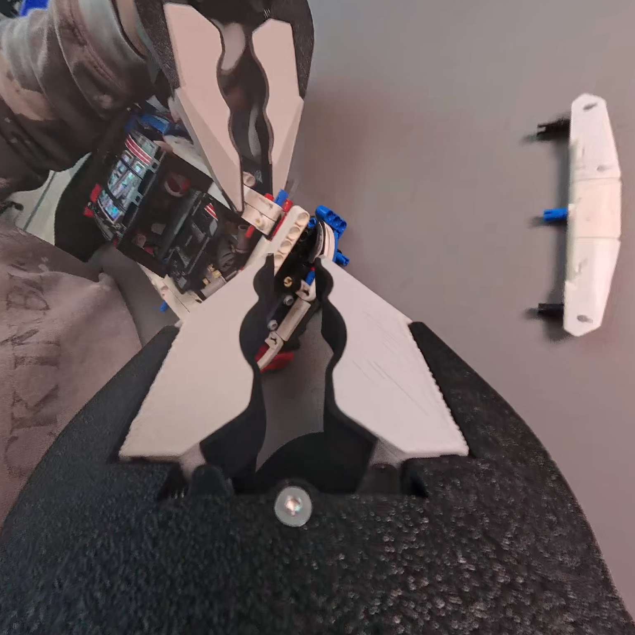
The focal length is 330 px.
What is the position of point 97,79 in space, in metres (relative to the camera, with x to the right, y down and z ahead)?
(-0.174, -0.189, 0.238)

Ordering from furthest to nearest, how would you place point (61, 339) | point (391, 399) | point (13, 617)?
1. point (61, 339)
2. point (391, 399)
3. point (13, 617)

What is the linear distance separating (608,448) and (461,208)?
0.367 feet

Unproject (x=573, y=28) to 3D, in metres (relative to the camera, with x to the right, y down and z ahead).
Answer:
(0.117, -0.134, 0.150)

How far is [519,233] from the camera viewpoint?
0.15 meters

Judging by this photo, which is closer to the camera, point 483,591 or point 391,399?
point 483,591

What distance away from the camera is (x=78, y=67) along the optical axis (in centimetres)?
22.5

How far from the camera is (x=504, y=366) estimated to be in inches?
5.89

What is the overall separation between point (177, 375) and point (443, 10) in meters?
0.24

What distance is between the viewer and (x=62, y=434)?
2.58 inches

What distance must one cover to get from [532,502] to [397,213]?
0.499ft

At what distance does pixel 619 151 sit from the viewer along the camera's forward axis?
0.450 ft

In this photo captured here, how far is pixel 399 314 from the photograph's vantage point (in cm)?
10.1

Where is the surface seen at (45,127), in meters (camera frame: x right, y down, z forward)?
(-0.244, -0.172, 0.271)

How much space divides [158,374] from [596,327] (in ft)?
0.49

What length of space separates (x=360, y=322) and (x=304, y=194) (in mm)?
153

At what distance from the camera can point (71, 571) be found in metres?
0.05

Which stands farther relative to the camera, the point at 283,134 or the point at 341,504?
the point at 283,134

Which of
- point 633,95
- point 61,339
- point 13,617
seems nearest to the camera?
point 13,617

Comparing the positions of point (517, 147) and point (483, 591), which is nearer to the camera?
point (483, 591)

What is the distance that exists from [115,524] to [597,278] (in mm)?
164

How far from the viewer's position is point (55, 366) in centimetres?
22.1

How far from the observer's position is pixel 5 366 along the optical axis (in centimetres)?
19.4
